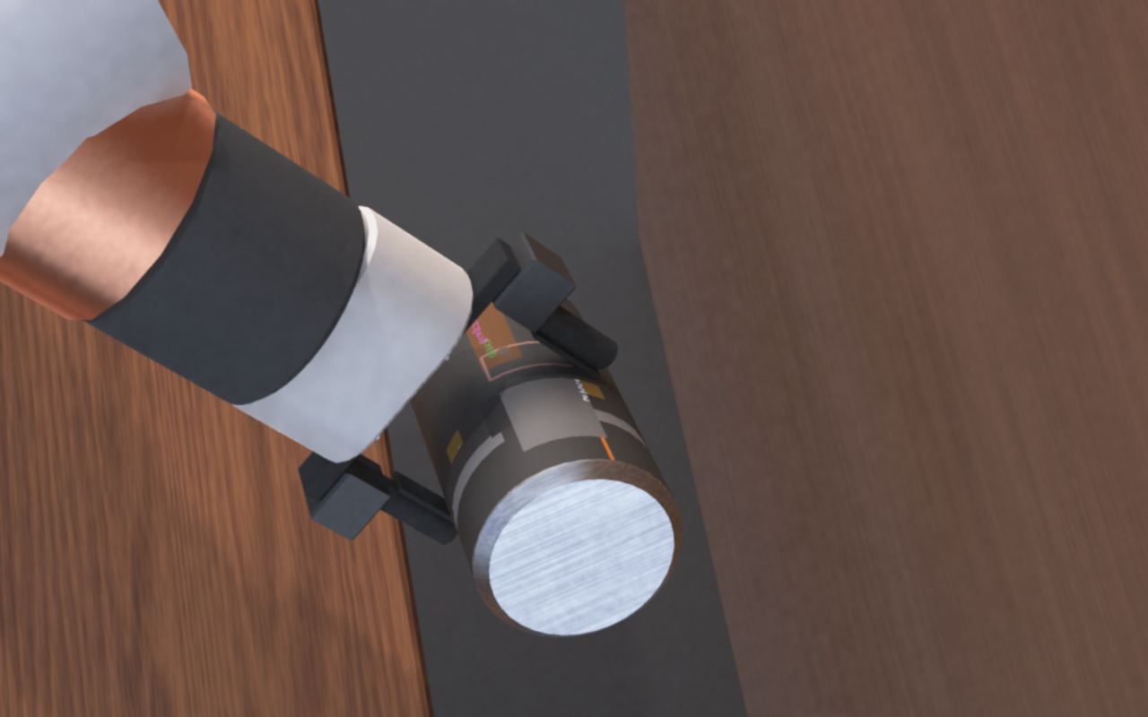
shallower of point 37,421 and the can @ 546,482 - the can @ 546,482
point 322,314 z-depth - 25.3 in
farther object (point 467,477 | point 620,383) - point 620,383
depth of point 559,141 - 79.6 in
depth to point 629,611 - 27.2 in
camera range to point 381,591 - 33.5 in
